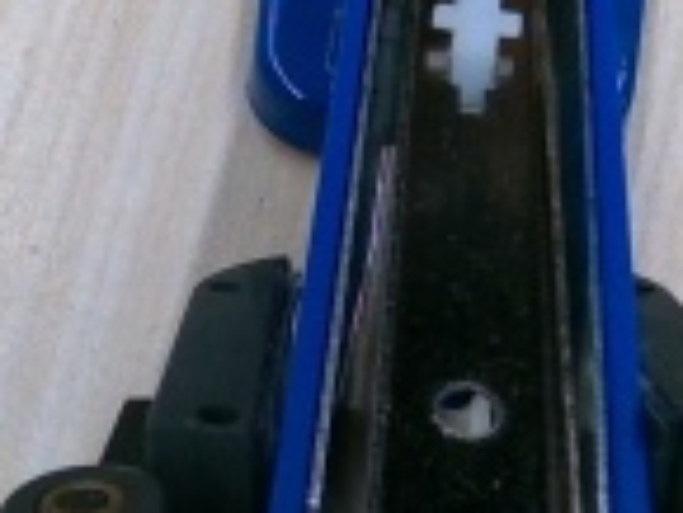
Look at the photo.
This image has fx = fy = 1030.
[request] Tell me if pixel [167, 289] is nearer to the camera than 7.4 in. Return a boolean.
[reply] True
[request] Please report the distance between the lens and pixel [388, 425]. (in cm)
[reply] About 7.5 cm
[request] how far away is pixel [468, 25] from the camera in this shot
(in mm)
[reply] About 93 mm
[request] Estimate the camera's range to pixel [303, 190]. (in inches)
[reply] About 5.3 in
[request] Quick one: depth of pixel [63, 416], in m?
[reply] About 0.124 m
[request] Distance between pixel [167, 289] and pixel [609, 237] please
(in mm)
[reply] About 64 mm
